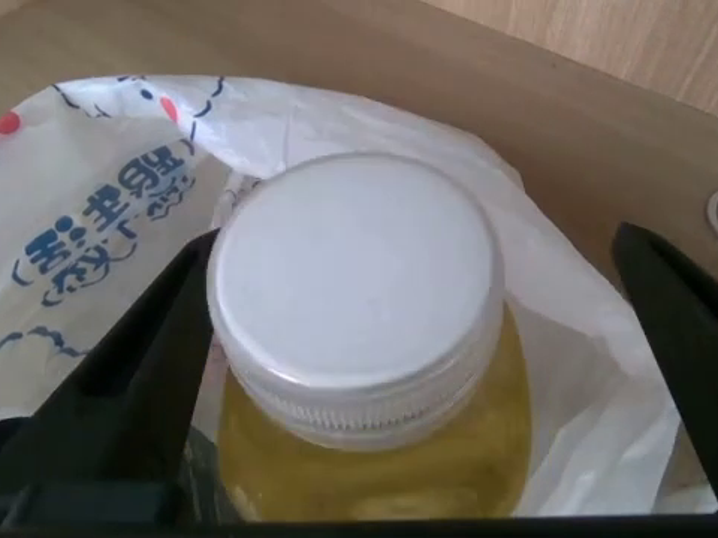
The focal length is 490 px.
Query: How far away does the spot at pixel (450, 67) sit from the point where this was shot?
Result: 38.6 cm
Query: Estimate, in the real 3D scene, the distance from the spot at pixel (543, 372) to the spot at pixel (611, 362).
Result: 2.4 cm
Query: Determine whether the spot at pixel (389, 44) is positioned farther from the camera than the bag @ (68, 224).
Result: yes
